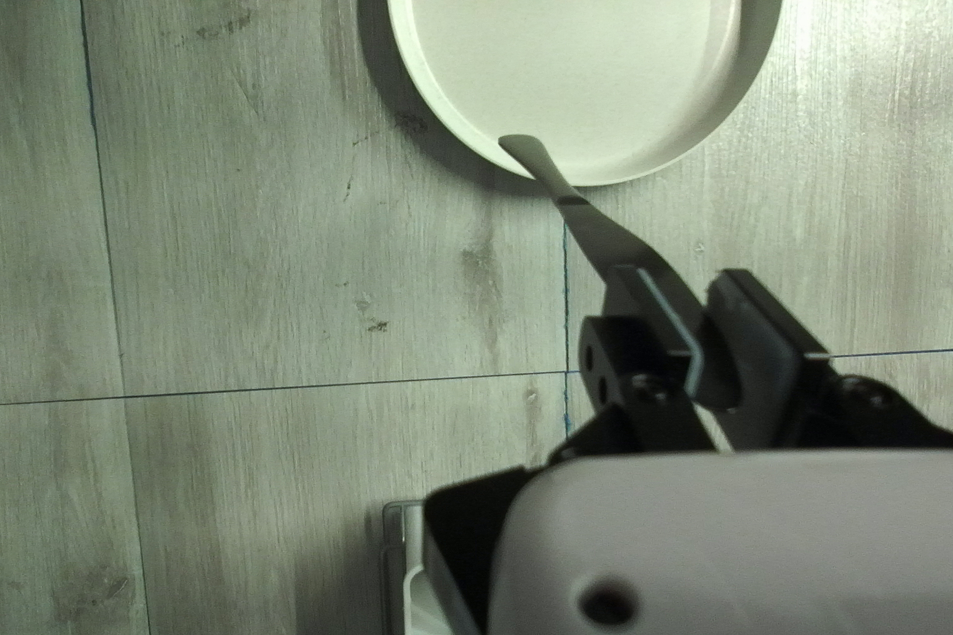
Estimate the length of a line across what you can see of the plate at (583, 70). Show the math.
Actual size: about 21.1 cm
Edges: (420, 93), (745, 93)
Apparent size = 745 - 420 = 325 px
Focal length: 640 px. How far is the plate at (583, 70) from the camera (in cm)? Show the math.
Distance from the camera = focal length * actual size / apparent size = 640 * 21.1 / 325 = 41.6 cm
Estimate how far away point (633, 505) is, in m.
0.07
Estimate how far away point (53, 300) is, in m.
0.43
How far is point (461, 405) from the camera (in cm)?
44.9
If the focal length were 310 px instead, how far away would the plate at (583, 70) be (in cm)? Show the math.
Distance from the camera = focal length * actual size / apparent size = 310 * 21.1 / 325 = 20.1 cm
